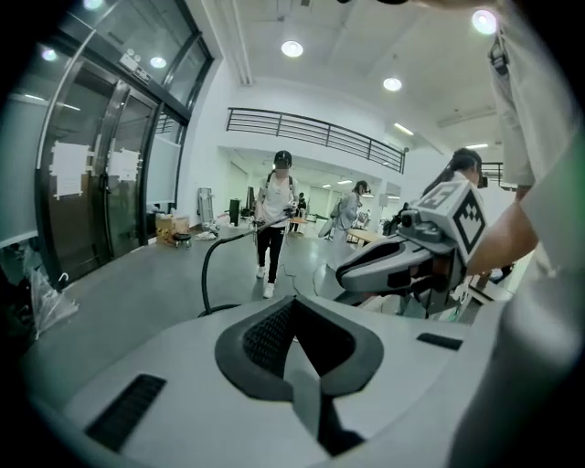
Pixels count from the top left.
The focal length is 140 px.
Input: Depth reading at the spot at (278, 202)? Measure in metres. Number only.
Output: 1.53
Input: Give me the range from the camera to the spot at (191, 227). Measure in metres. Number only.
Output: 2.97
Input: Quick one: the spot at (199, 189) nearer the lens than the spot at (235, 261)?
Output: No.
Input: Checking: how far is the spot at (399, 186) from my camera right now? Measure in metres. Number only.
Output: 4.58
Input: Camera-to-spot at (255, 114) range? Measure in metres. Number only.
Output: 3.53
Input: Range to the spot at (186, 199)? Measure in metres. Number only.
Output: 2.61
